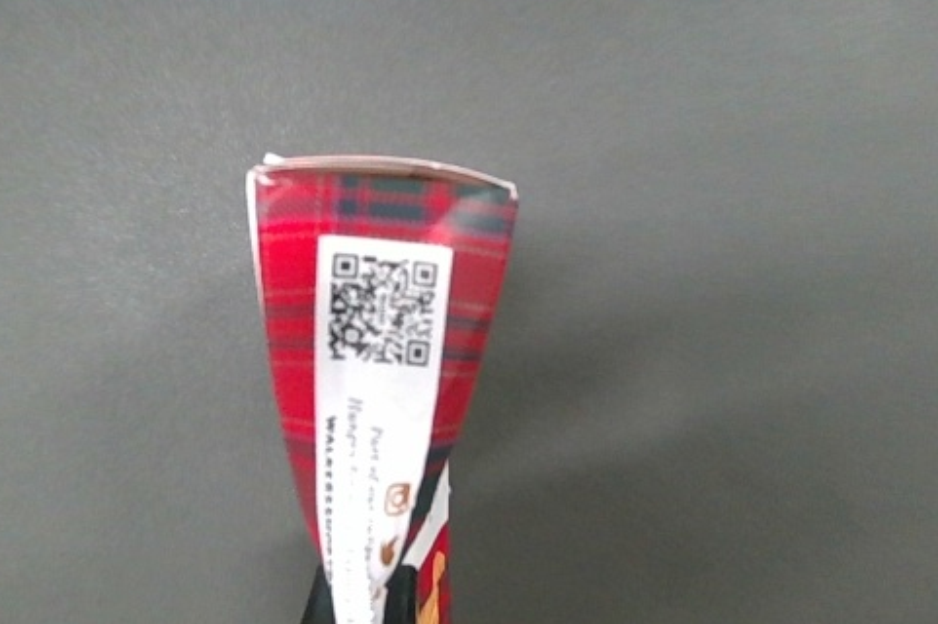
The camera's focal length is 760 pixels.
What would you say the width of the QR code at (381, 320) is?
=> 1.5 centimeters
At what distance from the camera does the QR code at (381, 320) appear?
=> 10.8 centimeters
